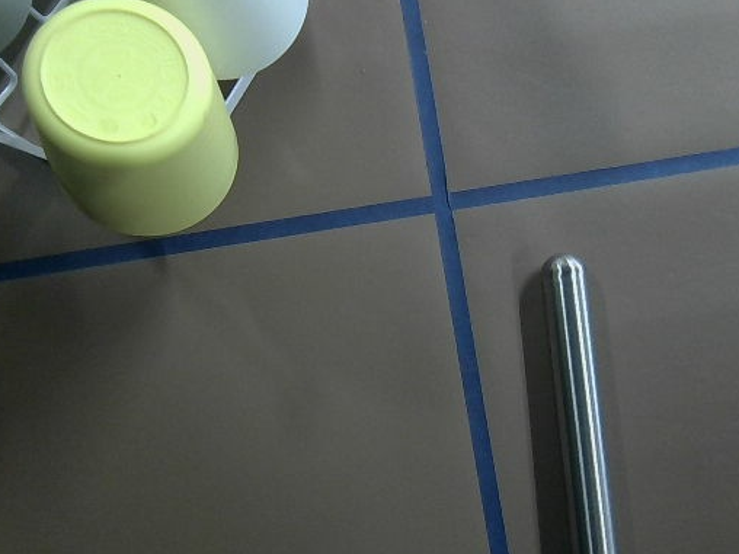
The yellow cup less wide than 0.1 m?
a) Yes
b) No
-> a) Yes
